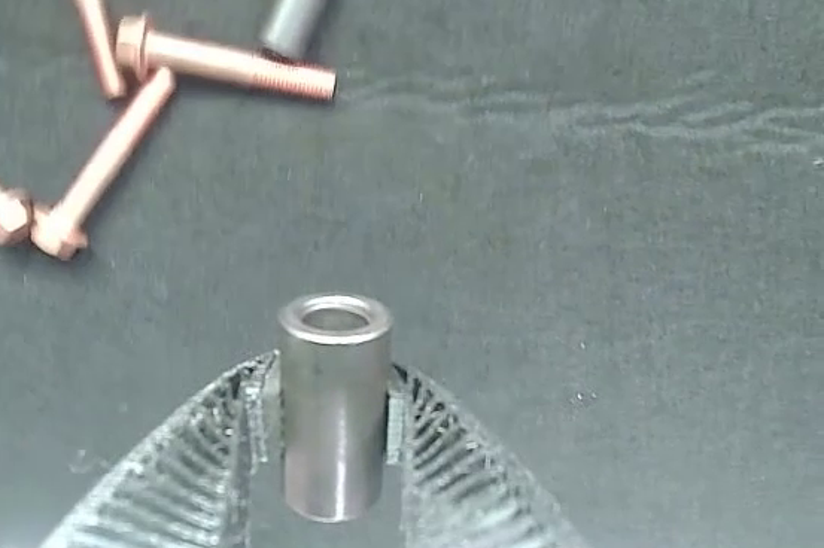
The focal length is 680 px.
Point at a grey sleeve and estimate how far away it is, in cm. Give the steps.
Position in the image: (336, 440)
Edge pixels: (334, 293), (340, 521)
Apparent span = sqrt((340 - 334)^2 + (521 - 293)^2) = 228 px
True span ≈ 4.1 cm
Distance = focal length * true span / apparent span = 680 * 4.1 / 228 = 12.2 cm
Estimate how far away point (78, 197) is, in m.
0.244
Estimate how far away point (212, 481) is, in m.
0.095
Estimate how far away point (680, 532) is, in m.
0.255
